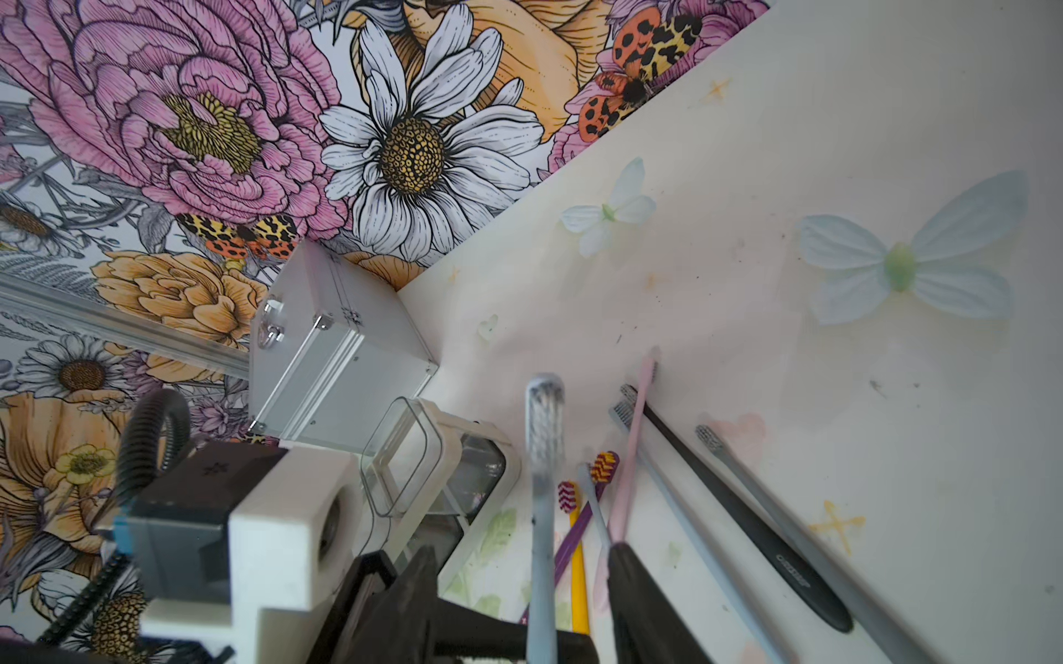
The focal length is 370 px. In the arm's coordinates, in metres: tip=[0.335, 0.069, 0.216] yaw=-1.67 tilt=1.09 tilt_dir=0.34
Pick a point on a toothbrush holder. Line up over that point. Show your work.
Toothbrush holder: pixel (489, 454)
Where the gripper would land: (728, 555)
Error right in the picture ≈ -0.182 m
Error up in the picture ≈ 0.076 m
Picture right, in the arm's axes = (cos(yaw), sin(yaw)) = (cos(-1.67), sin(-1.67)) = (-0.099, -0.995)
Picture up, in the arm's axes = (-sin(yaw), cos(yaw)) = (0.995, -0.099)
Move = error right * picture right + error up * picture up = -0.182 * (-0.099, -0.995) + 0.076 * (0.995, -0.099) = (0.094, 0.174) m
Target = tip + move = (0.335, 0.069) + (0.094, 0.174) = (0.429, 0.243) m
Distance to move = sqrt(0.094^2 + 0.174^2) = 0.198 m
Lined up before moving (within 0.02 m)? 0.198 >= 0.02, so no
